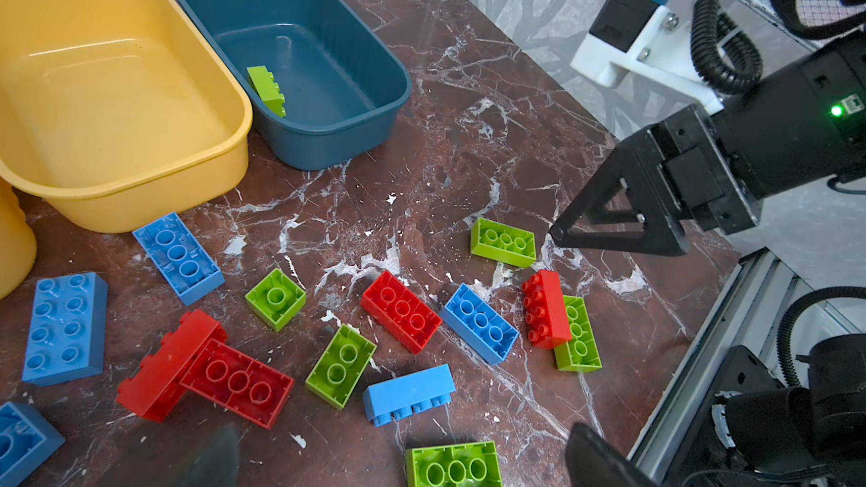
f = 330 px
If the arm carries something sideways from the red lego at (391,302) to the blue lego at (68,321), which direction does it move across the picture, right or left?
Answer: left
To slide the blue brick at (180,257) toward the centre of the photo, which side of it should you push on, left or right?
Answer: left
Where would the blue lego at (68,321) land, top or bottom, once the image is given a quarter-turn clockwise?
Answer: top
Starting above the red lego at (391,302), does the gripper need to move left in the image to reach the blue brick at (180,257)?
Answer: yes
